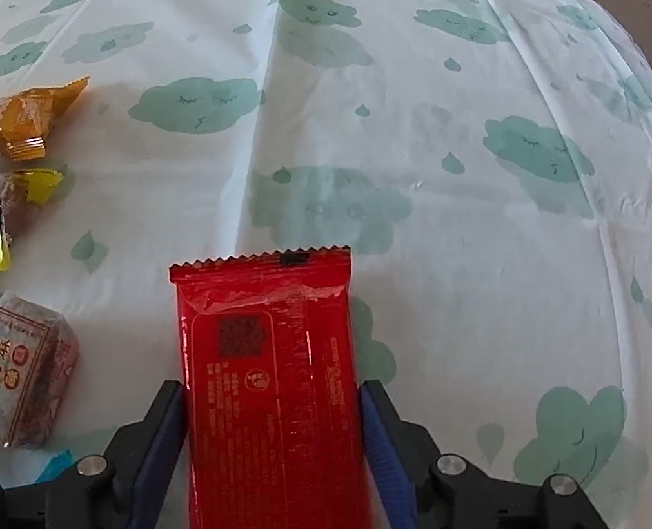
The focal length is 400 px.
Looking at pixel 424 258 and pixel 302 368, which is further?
pixel 424 258

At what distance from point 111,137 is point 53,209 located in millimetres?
47

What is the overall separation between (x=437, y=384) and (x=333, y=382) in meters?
0.04

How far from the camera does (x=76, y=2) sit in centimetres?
24.3

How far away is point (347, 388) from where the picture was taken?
11.2cm

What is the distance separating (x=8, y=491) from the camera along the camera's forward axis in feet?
0.18

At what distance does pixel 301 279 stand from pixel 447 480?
75 millimetres

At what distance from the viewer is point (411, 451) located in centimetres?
8.4

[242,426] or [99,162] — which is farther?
[99,162]

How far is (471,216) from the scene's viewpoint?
163 millimetres

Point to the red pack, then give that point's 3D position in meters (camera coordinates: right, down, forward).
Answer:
[278,418], at (-0.013, 0.043, 0.105)

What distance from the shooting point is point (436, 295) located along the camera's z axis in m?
0.15

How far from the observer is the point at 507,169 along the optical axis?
7.01 inches

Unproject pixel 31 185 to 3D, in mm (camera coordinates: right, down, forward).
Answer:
(-128, -37, 137)

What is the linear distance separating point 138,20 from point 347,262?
24.0 cm

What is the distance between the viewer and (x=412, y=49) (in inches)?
8.48

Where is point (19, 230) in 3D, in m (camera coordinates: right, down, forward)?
(-0.139, -0.018, 0.142)

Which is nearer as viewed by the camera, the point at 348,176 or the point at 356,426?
the point at 356,426
